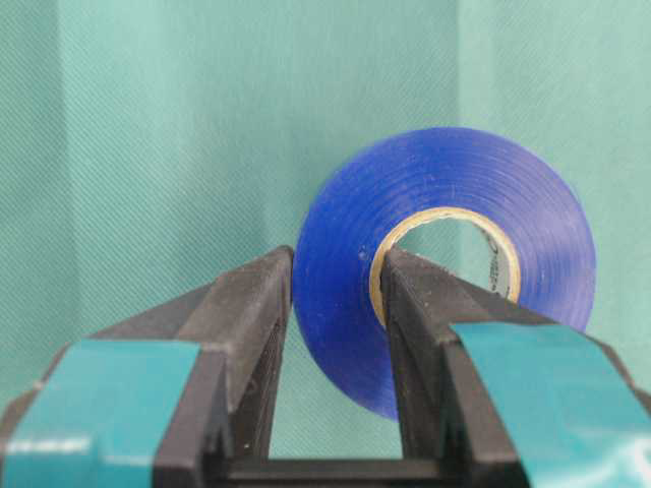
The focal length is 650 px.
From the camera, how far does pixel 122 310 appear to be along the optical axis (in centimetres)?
20.8

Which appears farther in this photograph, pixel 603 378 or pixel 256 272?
pixel 256 272

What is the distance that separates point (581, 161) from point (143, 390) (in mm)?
179

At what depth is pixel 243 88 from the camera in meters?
0.21

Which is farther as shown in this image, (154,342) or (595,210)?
(595,210)

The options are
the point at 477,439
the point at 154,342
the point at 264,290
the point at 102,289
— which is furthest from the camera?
the point at 102,289

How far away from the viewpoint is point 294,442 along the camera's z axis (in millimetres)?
211

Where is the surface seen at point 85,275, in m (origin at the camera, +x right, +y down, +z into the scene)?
(-0.073, 0.011, 0.207)

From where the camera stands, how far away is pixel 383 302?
5.66 inches

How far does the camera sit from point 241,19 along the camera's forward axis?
209mm

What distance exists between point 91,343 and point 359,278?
0.07 meters

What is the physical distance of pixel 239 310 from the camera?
0.12 m

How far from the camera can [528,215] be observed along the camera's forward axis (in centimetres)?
14.4

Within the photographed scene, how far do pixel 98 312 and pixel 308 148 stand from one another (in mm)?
86

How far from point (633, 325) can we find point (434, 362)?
15.4 cm

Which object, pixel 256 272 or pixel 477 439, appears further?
pixel 256 272

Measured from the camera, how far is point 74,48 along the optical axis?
8.12 inches

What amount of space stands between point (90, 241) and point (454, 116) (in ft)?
0.41

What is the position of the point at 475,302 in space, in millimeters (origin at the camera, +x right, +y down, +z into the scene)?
(28, 11, 112)

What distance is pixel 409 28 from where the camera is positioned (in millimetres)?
212

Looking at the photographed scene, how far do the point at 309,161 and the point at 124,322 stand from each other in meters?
0.12

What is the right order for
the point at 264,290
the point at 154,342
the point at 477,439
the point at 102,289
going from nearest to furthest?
1. the point at 477,439
2. the point at 154,342
3. the point at 264,290
4. the point at 102,289

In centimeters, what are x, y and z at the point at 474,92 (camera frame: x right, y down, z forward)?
(5.3, -4.9, 21.3)
